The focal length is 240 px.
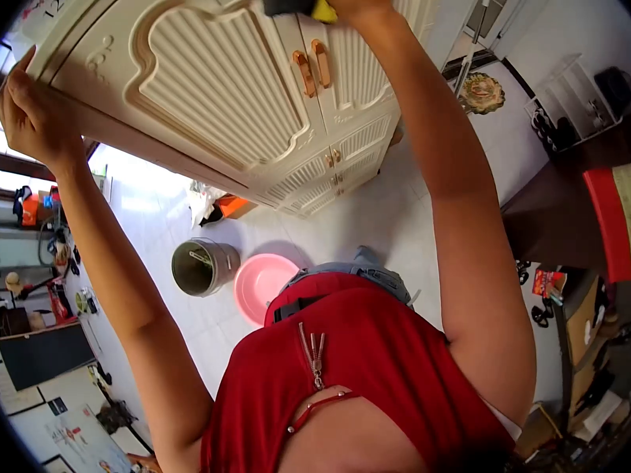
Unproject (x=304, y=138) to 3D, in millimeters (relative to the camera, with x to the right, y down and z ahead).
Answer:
(-24, -207, 485)

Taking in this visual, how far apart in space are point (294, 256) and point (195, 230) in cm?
73.1

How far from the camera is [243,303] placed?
4.502ft

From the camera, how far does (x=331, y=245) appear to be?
1.43 meters

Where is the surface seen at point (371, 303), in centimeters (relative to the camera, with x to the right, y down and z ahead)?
(6.8, 8.2, 28.2)

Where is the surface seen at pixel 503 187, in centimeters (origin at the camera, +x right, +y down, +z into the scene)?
(121.7, -30.1, 120.0)

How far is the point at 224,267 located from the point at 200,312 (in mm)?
571

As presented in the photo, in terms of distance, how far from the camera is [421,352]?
0.19 metres

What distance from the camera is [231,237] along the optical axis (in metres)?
1.54

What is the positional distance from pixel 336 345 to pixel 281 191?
570 millimetres

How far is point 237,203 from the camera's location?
1.36 metres

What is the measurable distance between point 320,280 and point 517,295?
0.32 metres

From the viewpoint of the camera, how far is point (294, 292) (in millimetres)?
425

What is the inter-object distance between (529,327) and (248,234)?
1500 mm

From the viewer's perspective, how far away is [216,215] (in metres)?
1.45

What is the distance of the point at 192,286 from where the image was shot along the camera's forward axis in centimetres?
125.8

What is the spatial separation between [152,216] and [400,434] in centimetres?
202.3

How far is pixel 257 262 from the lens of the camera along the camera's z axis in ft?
4.67
